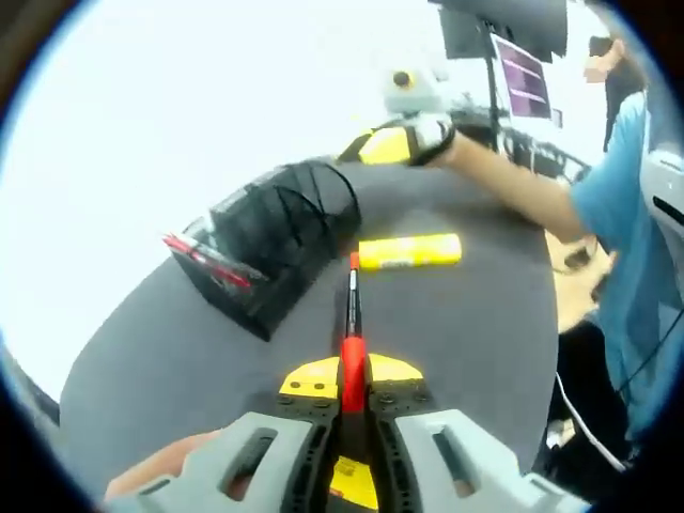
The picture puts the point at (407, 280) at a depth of 23 cm.
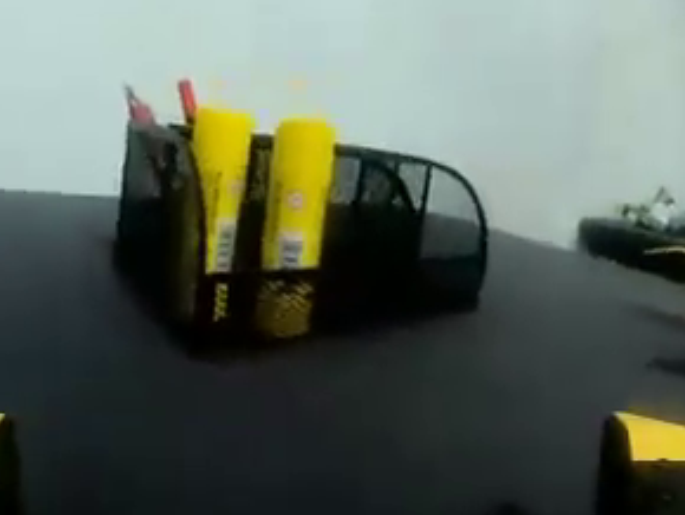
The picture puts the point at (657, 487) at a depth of 8 cm.
